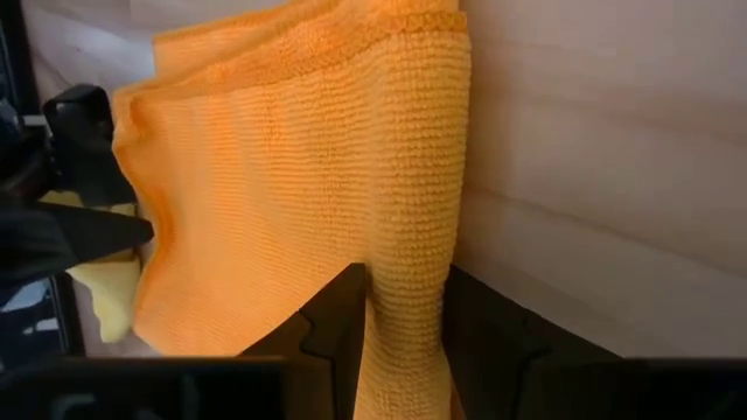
Before approaching the orange towel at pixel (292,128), how far must I move horizontally and vertically to be lined up? Tell me briefly.
0.037 metres left and 0.037 metres up in the tool frame.
In gripper-forward terms, how far away is the orange towel from the tips? Tell me briefly.
That'd be 0.031 metres.
